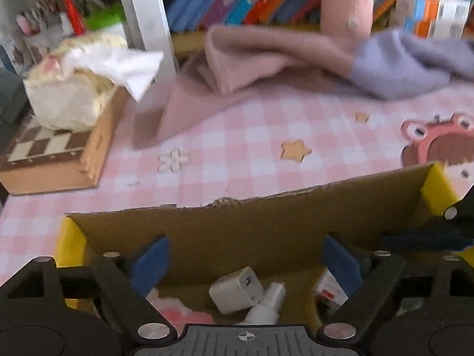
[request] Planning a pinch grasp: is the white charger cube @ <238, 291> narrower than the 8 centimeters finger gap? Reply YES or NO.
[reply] YES
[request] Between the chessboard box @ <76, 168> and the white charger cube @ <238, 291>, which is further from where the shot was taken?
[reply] The chessboard box
